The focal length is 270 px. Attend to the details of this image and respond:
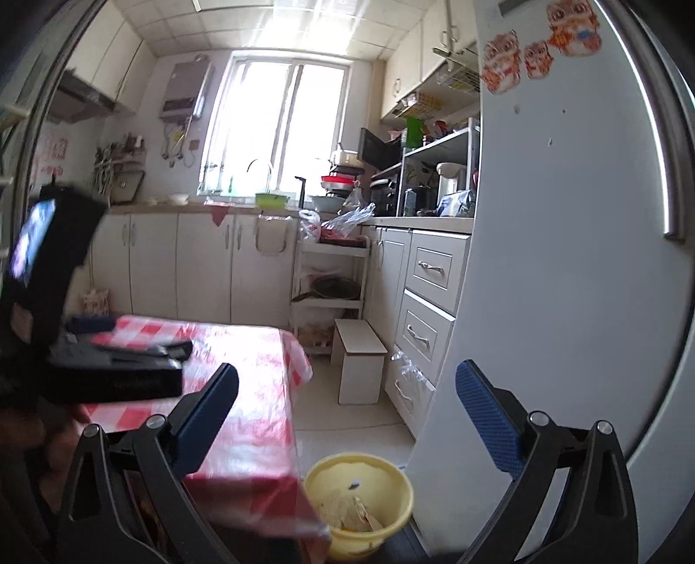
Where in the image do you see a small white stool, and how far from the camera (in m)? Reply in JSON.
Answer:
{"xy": [361, 369], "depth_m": 1.050}

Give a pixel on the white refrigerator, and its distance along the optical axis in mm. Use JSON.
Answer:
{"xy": [565, 260], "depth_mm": 250}

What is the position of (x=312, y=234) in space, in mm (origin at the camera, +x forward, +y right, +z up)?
(1385, -184, 249)

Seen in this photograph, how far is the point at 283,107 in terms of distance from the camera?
1.898 meters

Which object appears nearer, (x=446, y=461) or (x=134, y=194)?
(x=446, y=461)

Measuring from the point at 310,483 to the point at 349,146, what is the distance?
220.8cm

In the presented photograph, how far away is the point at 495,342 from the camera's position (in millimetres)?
365

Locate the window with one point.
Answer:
(278, 121)

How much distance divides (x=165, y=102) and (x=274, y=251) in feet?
5.456

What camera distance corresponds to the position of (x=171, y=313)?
4.728 ft

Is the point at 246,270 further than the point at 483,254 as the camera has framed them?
Yes

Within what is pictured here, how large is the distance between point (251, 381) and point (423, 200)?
1.071 meters

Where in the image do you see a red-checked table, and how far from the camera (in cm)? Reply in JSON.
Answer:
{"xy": [257, 390], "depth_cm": 43.0}

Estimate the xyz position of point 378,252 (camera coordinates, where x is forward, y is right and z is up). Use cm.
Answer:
(129.2, 15.2, 14.4)

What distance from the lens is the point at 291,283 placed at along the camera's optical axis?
1562 millimetres

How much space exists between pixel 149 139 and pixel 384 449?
265.1 cm

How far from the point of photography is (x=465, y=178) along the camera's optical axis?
1.020 metres

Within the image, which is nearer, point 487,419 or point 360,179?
point 487,419

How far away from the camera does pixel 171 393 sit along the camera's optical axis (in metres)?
0.115

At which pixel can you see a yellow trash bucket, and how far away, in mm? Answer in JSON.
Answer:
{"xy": [394, 512], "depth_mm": 425}

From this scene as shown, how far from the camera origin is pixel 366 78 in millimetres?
1892

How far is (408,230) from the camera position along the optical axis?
3.263 feet
